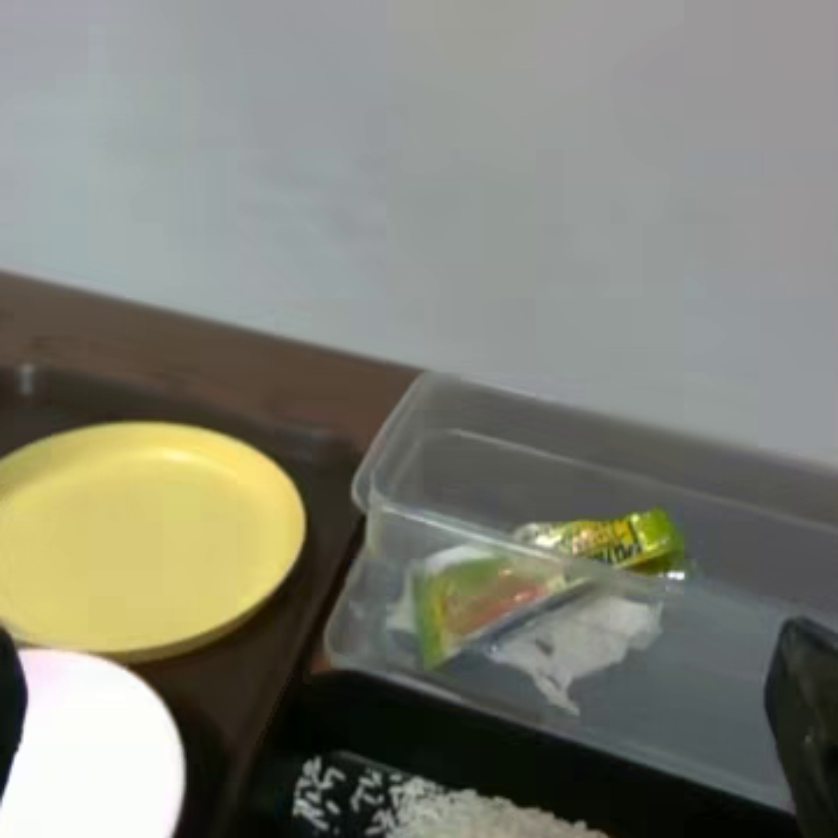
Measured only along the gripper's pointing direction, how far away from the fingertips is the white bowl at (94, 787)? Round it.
12 centimeters
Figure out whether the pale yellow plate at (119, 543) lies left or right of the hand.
left
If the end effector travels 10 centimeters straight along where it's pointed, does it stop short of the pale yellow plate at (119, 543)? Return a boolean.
true
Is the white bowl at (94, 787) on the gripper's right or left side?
left
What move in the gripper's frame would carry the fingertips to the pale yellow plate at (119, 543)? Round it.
left 14 centimeters, then down 16 centimeters, then forward 27 centimeters
